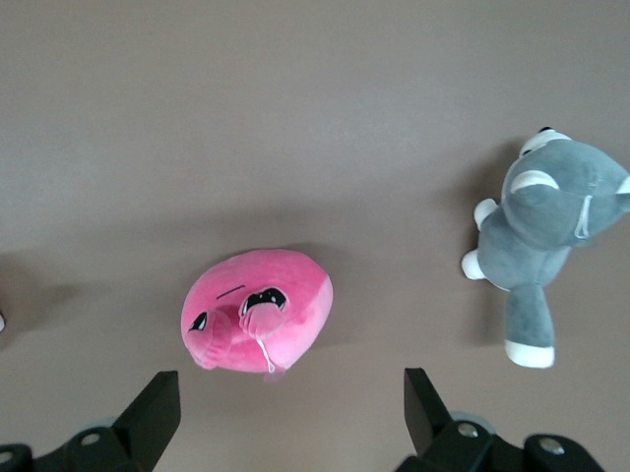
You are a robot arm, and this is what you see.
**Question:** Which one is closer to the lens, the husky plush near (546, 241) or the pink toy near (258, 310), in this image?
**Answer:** It looks like the pink toy is nearer.

